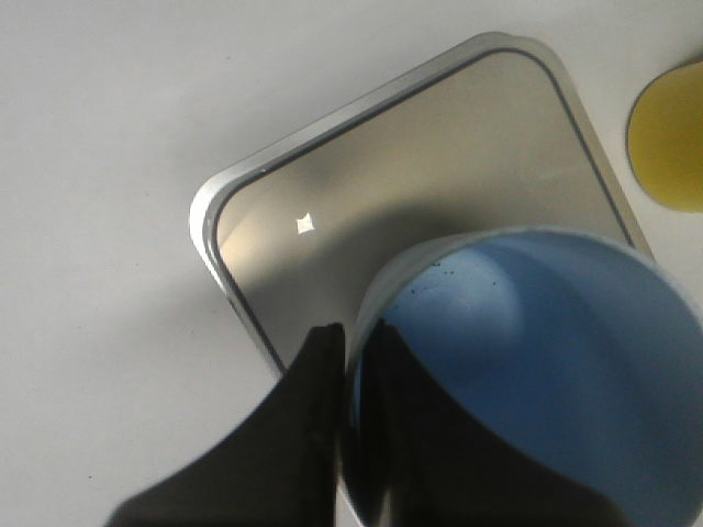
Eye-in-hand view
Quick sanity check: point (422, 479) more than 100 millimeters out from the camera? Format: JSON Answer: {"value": false}
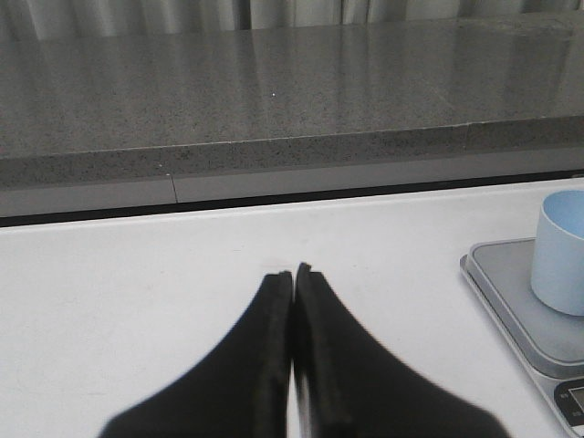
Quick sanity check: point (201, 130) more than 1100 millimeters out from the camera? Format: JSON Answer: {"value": false}
